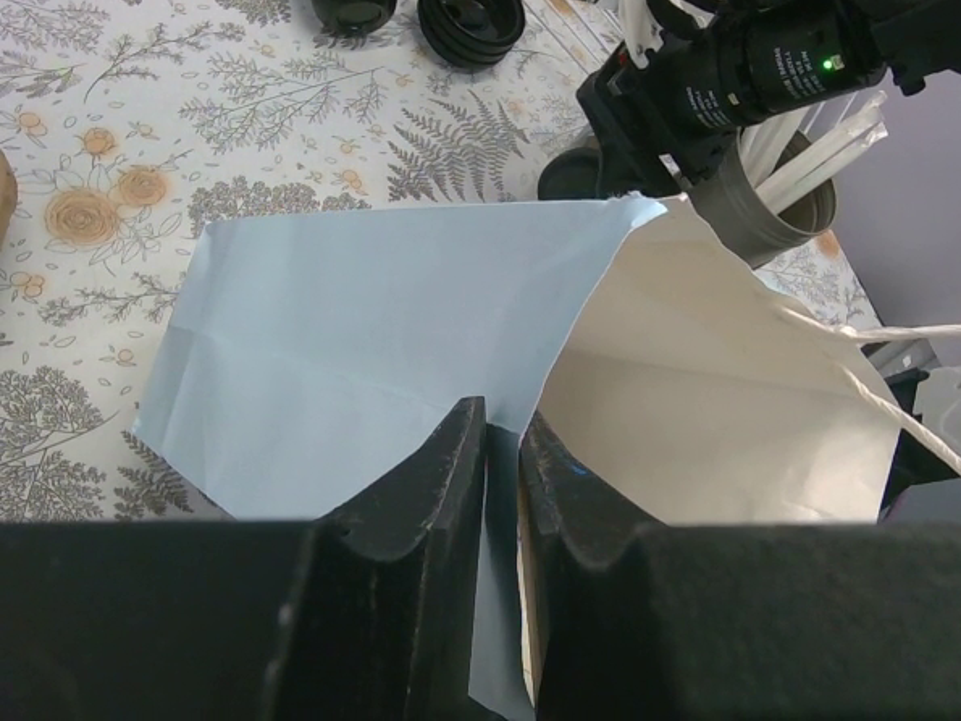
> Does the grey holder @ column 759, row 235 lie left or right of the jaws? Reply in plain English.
Right, that's it.
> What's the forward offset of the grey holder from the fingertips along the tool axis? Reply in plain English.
The grey holder is 11.0 inches ahead.
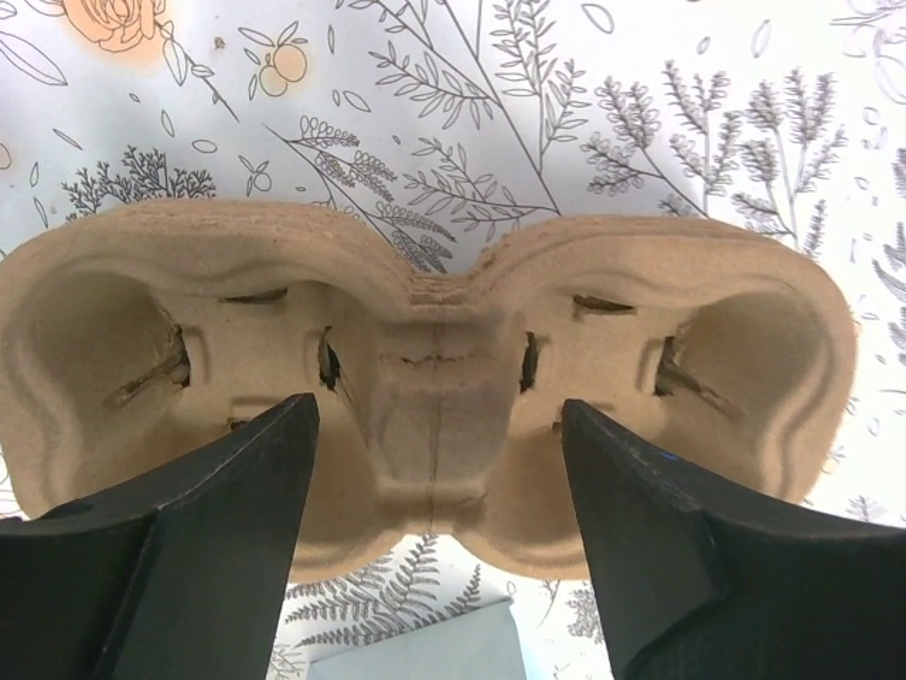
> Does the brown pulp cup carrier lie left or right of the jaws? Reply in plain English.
Left, that's it.
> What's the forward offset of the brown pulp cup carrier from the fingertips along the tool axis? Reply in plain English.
The brown pulp cup carrier is 1.1 inches ahead.
